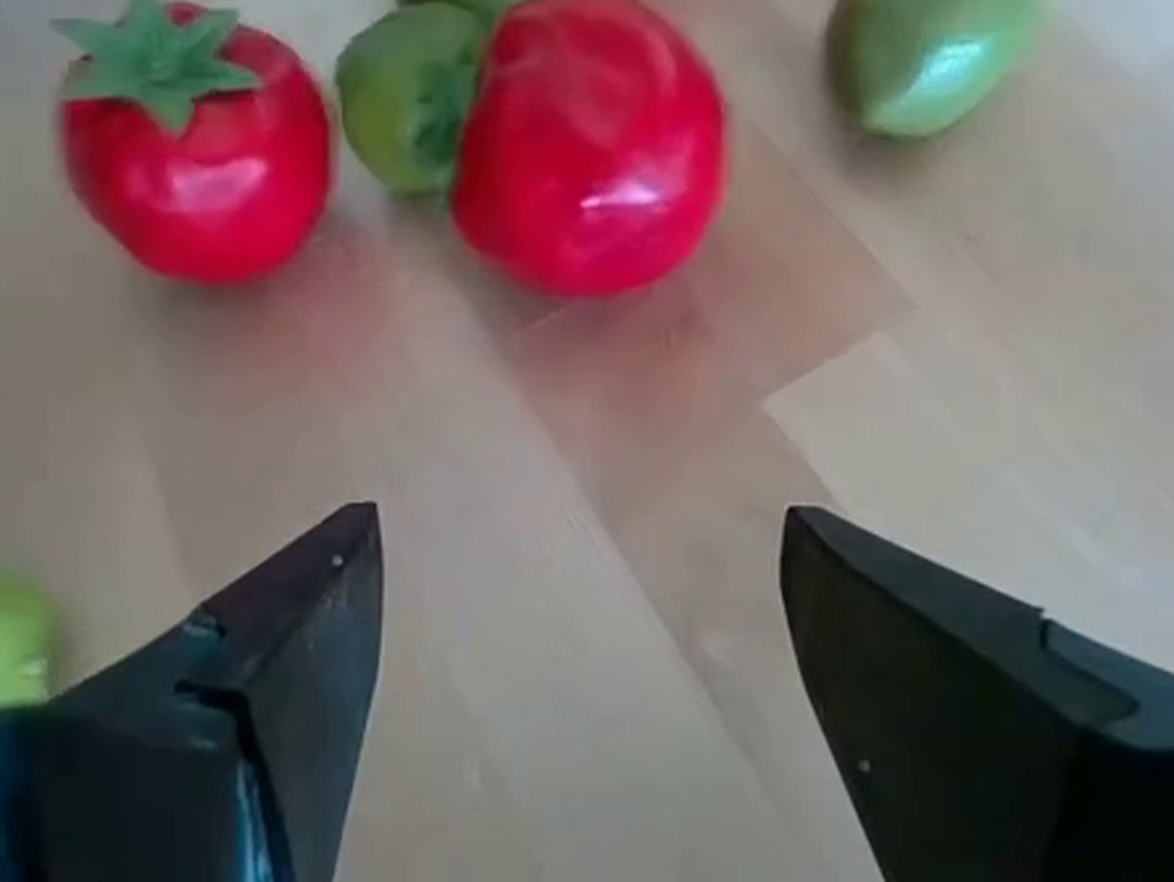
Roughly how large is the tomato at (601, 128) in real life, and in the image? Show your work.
True size: about 6.5 cm
Edges: (556, 291), (637, 2)
Size in pixels = sqrt((637 - 556)^2 + (291 - 2)^2) = 300 px
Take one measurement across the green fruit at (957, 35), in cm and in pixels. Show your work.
True size: about 4.8 cm
Edges: (827, 35), (1030, 35)
Size in pixels = 1030 - 827 = 203 px
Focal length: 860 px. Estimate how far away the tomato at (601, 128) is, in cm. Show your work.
Depth = focal length * true size / size in pixels = 860 * 6.5 / 300 = 18.6 cm
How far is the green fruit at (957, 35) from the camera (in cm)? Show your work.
Depth = focal length * true size / size in pixels = 860 * 4.8 / 203 = 20.3 cm
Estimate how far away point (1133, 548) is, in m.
0.18
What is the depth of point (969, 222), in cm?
21.7
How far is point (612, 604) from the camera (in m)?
0.19
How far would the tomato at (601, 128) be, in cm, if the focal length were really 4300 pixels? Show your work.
Depth = focal length * true size / size in pixels = 4300 * 6.5 / 300 = 93.2 cm
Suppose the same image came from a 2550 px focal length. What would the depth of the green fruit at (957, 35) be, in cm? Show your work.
Depth = focal length * true size / size in pixels = 2550 * 4.8 / 203 = 60.3 cm
